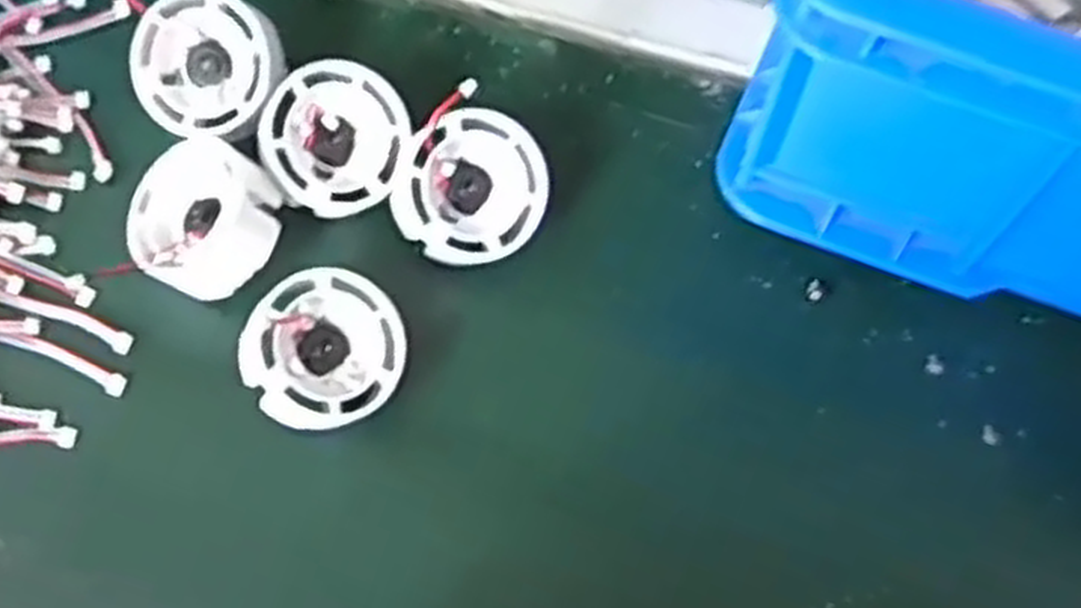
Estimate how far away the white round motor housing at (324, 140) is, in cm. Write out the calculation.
Edge pixels: (331, 59), (331, 220)
Actual span ≈ 6.1 cm
Span in pixels = 220 − 59 = 161 px
Focal length ≈ 1070 px
Depth = focal length × actual span ÷ span in pixels = 1070 × 6.1 ÷ 161 = 40.5 cm
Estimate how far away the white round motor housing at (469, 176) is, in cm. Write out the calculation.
Edge pixels: (469, 105), (469, 268)
Actual span ≈ 6.1 cm
Span in pixels = 268 − 105 = 163 px
Depth = focal length × actual span ÷ span in pixels = 1070 × 6.1 ÷ 163 = 40.0 cm
